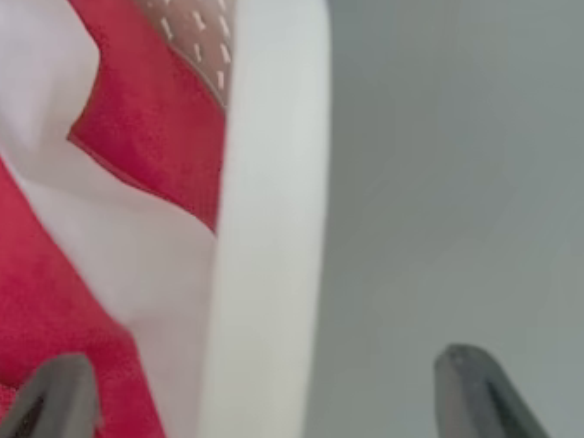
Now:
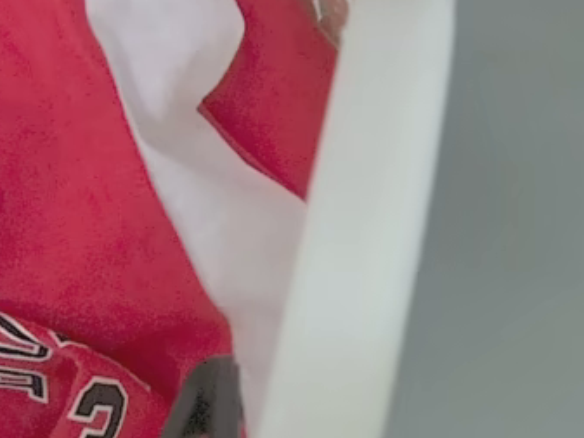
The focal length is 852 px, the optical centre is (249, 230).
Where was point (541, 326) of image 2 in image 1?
[421, 246]
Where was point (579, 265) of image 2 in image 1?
[449, 176]
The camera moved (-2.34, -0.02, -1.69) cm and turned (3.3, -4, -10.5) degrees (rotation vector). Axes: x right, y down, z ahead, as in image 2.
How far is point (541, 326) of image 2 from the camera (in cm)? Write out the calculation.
Same point in image 1: (421, 246)
Lens distortion: small
Without the rotation = (421, 246) rotated by (-3.3, 4, 10.5) degrees = (474, 333)
Disparity in x = 474 − 541 = -67 px
Pixels from centre = 474 − 249 = 225 px
Depth = (focal length × move right − pixels from centre × move ahead) ÷ disparity = (852 × (-2.34) − 225 × (-1.69)) ÷ (-67) = (-1993.68 − (-380.25)) ÷ (-67) = -1613.43 ÷ (-67) = 24.1 cm
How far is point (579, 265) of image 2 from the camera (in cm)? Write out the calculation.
Same point in image 1: (449, 176)
Lens distortion: small
Without the rotation = (449, 176) rotated by (-3.3, 4, 10.5) degrees = (515, 268)
Disparity in x = 515 − 579 = -64 px
Pixels from centre = 515 − 249 = 266 px
Depth = (focal length × move right − pixels from centre × move ahead) ÷ disparity = (852 × (-2.34) − 266 × (-1.69)) ÷ (-64) = (-1993.68 − (-449.54)) ÷ (-64) = -1544.14 ÷ (-64) = 24.1 cm
